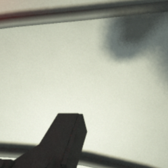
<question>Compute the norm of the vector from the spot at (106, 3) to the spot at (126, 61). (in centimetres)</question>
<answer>3.3 cm.</answer>
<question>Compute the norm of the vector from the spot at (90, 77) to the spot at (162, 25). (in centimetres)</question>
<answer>5.2 cm.</answer>
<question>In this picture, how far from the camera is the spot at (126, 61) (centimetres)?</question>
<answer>14.4 cm.</answer>
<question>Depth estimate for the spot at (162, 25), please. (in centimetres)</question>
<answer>13.1 cm.</answer>
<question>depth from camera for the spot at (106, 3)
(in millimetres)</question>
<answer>136 mm.</answer>
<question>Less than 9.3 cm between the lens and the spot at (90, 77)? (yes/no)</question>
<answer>No.</answer>
